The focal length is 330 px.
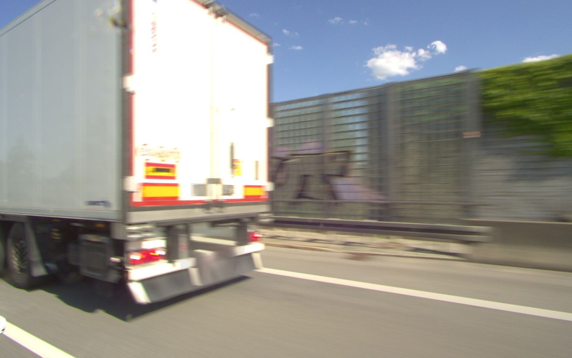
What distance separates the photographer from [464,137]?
8.52 meters

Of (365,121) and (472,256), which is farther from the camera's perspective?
(365,121)

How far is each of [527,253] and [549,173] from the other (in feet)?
8.56

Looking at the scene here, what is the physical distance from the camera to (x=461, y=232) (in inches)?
273

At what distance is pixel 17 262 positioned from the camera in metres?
5.35

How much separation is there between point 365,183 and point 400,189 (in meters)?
0.99

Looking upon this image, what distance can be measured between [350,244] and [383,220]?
1615 mm

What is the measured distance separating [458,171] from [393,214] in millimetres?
1960

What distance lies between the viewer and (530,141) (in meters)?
7.87

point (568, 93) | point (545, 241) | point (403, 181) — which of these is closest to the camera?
point (545, 241)

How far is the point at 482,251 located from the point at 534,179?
269 cm

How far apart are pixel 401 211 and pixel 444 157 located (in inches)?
76.9

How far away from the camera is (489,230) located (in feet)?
21.8

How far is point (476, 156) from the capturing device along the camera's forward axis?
796 centimetres

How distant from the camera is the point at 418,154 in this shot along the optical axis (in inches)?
365

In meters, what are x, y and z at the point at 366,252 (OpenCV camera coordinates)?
(1.92, 1.67, 7.76)

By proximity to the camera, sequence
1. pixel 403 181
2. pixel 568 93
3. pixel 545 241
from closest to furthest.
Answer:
pixel 545 241
pixel 568 93
pixel 403 181

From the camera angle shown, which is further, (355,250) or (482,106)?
(482,106)

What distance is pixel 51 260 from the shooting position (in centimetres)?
489

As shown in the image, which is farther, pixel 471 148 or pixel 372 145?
pixel 372 145

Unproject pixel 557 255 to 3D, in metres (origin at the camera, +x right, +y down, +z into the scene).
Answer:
(5.09, 1.38, 5.99)

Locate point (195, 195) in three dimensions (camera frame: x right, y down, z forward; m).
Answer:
(-0.88, 0.16, 3.28)

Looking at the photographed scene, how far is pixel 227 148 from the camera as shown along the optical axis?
12.8 feet
